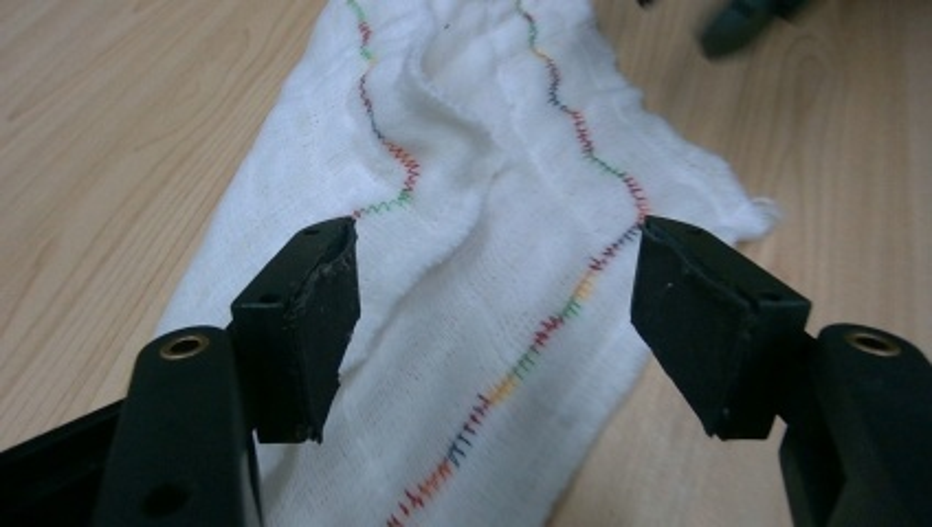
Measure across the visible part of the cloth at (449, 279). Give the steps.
Real size: about 15.2 cm
Edges: (259, 134), (614, 405)
Apparent size = sqrt((614 - 259)^2 + (405 - 134)^2) = 447 px
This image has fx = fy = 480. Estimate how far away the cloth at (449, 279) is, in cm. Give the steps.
Distance = focal length * real size / apparent size = 480 * 15.2 / 447 = 16.3 cm
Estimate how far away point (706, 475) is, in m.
0.12
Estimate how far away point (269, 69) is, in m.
0.21
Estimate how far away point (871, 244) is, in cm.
15.5
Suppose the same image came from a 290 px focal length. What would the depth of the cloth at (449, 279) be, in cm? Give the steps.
Distance = focal length * real size / apparent size = 290 * 15.2 / 447 = 9.9 cm
